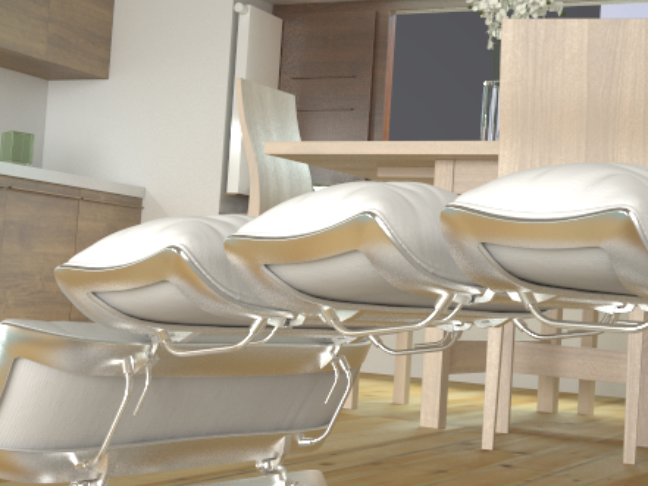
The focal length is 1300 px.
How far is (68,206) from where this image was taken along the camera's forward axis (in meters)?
5.86

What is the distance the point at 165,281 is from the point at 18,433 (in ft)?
0.67

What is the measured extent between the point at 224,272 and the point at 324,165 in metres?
2.95

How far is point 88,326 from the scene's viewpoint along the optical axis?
1.08 metres

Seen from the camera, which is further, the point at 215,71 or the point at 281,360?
the point at 215,71

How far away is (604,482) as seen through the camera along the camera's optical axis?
2.65 meters

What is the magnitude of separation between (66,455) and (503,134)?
221 centimetres

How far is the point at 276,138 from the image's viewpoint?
4331 mm

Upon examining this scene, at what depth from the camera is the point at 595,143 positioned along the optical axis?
3.10 m

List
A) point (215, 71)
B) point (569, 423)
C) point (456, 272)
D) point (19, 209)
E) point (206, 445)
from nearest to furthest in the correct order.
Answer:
point (456, 272) → point (206, 445) → point (569, 423) → point (19, 209) → point (215, 71)

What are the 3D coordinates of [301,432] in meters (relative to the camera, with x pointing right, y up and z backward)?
(-0.02, -0.20, -1.37)

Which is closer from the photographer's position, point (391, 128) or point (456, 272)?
point (456, 272)

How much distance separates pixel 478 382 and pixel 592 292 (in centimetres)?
470

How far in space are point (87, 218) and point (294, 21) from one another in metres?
1.47

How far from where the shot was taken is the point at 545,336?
4.10 ft

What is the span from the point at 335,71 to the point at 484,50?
2.43ft

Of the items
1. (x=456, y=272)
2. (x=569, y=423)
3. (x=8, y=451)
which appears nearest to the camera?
(x=456, y=272)

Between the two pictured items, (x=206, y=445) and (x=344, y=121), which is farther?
(x=344, y=121)

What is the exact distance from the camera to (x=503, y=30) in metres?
3.10

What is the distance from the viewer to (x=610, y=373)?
3.76m

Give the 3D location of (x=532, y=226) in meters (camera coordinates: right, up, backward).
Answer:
(0.12, 0.01, -0.77)

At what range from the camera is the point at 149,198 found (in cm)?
638

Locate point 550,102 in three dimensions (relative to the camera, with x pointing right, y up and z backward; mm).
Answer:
(532, 333, -3097)
